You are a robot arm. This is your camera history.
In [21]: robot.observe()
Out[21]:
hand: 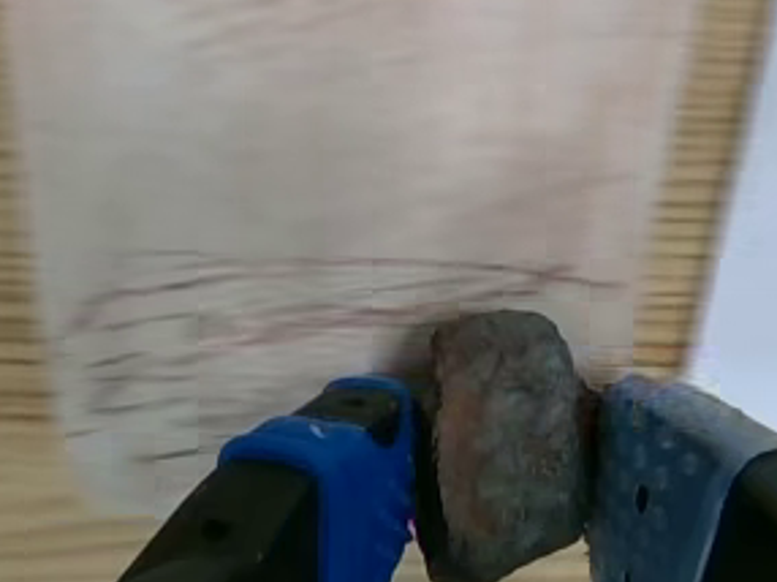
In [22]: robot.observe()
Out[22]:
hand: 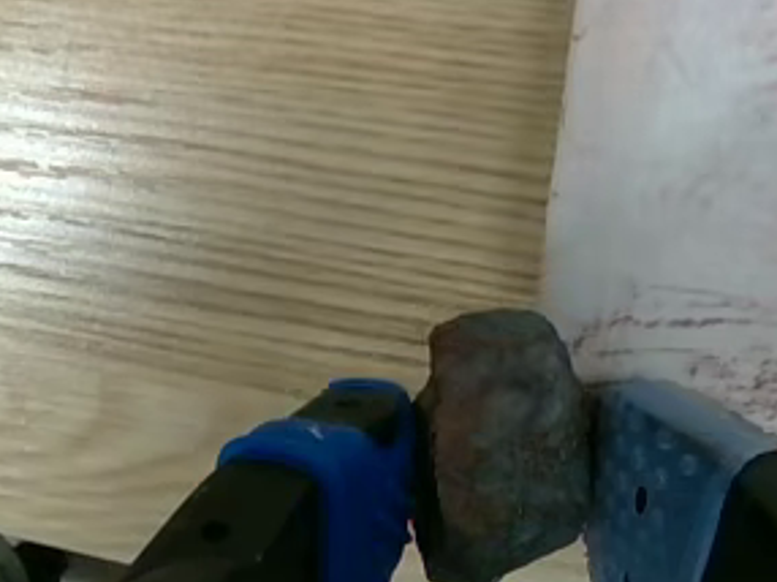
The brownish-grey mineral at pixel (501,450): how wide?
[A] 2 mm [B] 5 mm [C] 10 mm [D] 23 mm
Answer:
[D] 23 mm
